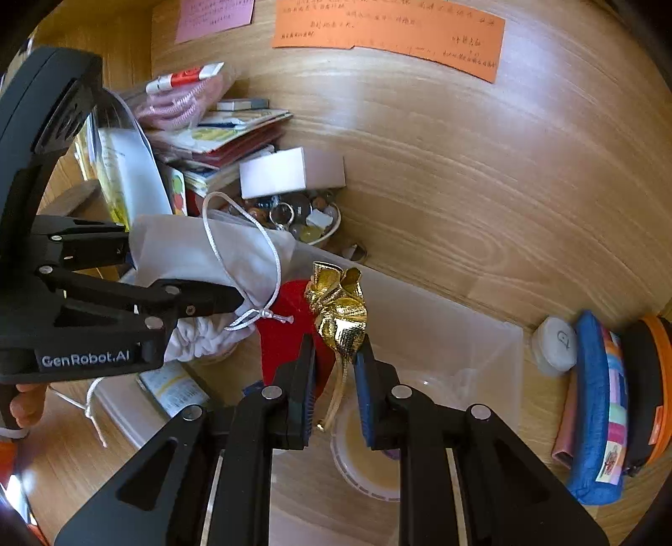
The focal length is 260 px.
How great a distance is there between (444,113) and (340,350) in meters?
0.195

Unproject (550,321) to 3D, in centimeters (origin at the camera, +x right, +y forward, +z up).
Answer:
(23.5, 20.2, -4.4)

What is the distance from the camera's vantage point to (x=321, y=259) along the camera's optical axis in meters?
0.170

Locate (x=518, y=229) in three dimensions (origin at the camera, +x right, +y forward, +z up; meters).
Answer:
(0.171, 0.189, 0.046)

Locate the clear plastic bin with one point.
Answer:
[441, 331]

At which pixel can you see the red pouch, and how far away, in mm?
[290, 331], 129 mm

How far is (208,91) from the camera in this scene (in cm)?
16.8

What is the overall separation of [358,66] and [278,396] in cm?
24.1

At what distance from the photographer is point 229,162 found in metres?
0.193

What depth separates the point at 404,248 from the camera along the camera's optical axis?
0.859 feet

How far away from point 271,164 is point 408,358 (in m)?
0.190

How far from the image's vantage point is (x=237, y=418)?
0.211 ft

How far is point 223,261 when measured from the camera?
0.411ft

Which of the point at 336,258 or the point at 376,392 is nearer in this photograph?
the point at 376,392

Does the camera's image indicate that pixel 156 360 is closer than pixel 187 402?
Yes

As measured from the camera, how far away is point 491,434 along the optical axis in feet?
0.177

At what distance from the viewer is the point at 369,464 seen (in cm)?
9.2

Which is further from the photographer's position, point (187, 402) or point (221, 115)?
point (221, 115)

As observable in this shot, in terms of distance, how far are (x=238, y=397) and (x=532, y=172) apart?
0.962 ft
